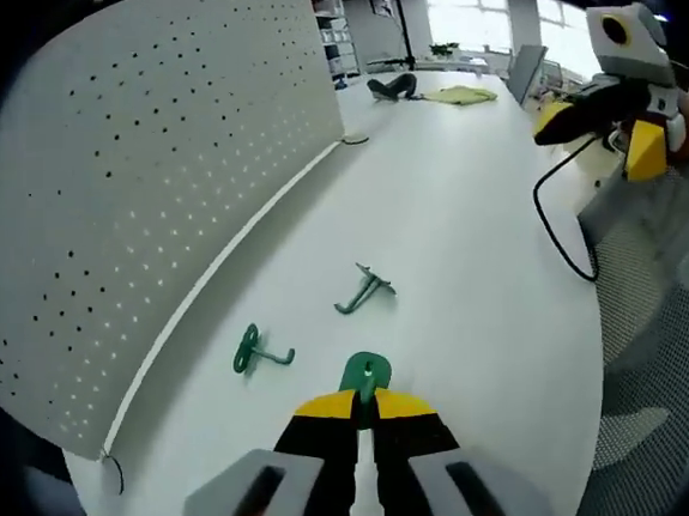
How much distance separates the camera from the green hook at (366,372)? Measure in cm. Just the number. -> 12.1
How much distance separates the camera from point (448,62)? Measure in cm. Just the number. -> 221.2
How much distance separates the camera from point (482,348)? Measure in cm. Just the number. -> 15.6
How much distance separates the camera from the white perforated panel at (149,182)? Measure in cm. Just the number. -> 19.4
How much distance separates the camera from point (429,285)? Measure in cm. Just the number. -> 20.7
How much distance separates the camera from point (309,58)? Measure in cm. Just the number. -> 34.1
